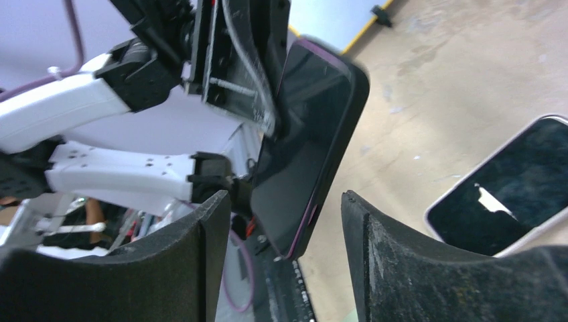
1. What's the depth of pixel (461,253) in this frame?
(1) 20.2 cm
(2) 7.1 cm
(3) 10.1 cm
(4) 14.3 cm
2
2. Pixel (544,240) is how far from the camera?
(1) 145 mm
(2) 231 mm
2
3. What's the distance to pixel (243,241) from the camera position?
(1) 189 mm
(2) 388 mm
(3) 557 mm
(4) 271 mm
3
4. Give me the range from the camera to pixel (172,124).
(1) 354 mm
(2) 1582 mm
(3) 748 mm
3
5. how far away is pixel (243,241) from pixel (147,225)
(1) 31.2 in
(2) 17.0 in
1
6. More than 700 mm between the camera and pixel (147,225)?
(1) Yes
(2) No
1
